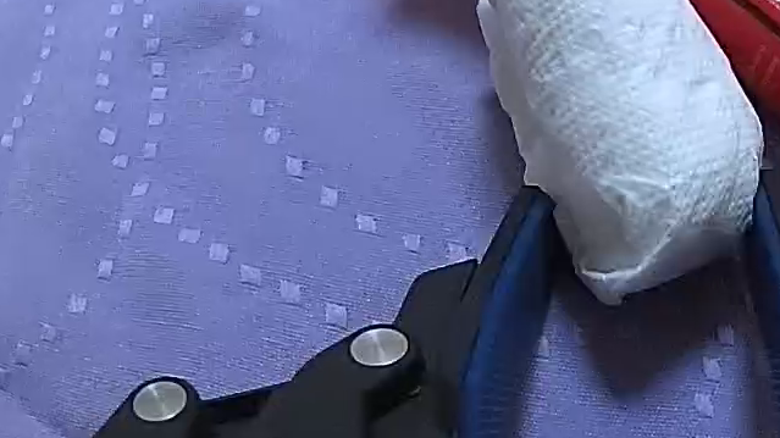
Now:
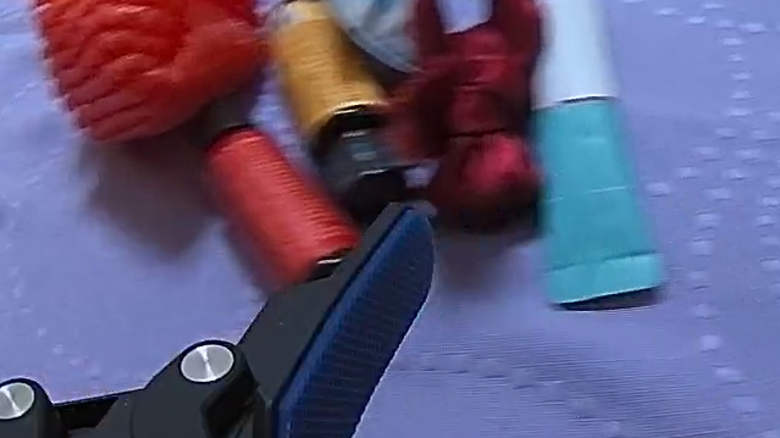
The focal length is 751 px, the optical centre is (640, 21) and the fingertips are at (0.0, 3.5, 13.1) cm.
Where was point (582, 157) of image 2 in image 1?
out of view
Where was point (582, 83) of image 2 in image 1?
out of view
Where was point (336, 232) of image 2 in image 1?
out of view
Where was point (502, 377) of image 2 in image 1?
out of view
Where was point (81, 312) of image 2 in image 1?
[410, 169]
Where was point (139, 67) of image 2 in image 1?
out of view
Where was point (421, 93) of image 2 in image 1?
out of view
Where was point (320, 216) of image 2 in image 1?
out of view
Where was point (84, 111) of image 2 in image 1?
out of view
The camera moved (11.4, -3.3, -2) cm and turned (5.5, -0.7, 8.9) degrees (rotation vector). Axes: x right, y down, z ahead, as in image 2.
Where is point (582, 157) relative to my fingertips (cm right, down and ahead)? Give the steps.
In image 1: out of view, so can't triangulate
Estimated depth ~ 17.1 cm
Right of the camera = (x - centre x) * depth / focal length = (582 - 640) * 17.1 / 751 = -1.3 cm
Down from the camera = (y - centre y) * depth / focal length = (157 - 21) * 17.1 / 751 = 3.1 cm
Offset = (right, down, depth) - fingertips = (-1.3, 3.1, 17.1) - (0.0, 3.5, 13.1) = (-1.3, -0.4, 4.0) cm
If I closed now, would that point be between the fingertips? no
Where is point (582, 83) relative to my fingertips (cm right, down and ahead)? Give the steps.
In image 1: out of view, so can't triangulate
Estimated depth ~ 18.4 cm
Right of the camera = (x - centre x) * depth / focal length = (582 - 640) * 18.4 / 751 = -1.4 cm
Down from the camera = (y - centre y) * depth / focal length = (83 - 21) * 18.4 / 751 = 1.5 cm
Offset = (right, down, depth) - fingertips = (-1.4, 1.5, 18.4) - (0.0, 3.5, 13.1) = (-1.4, -2.0, 5.3) cm
If I closed now, would that point be between the fingertips? no
